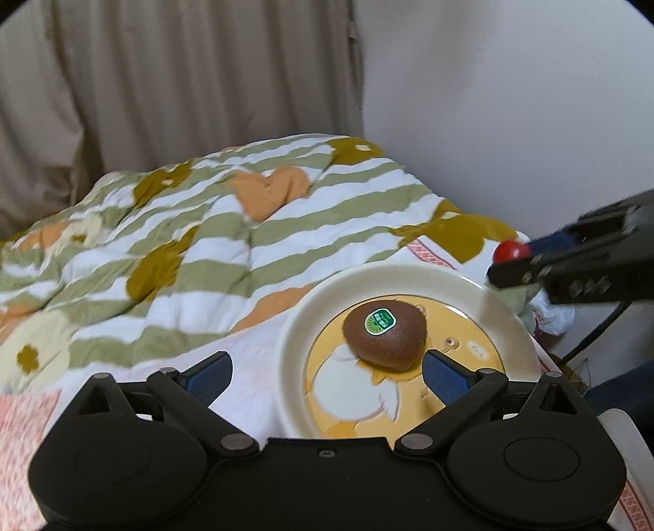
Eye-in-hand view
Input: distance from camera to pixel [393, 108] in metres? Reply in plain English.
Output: I'd say 0.956 m.
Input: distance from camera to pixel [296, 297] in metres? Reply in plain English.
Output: I'd say 0.486 m.
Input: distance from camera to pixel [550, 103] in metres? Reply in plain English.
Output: I'd say 0.445 m.
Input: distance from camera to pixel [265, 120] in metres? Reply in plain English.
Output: I'd say 1.147 m.
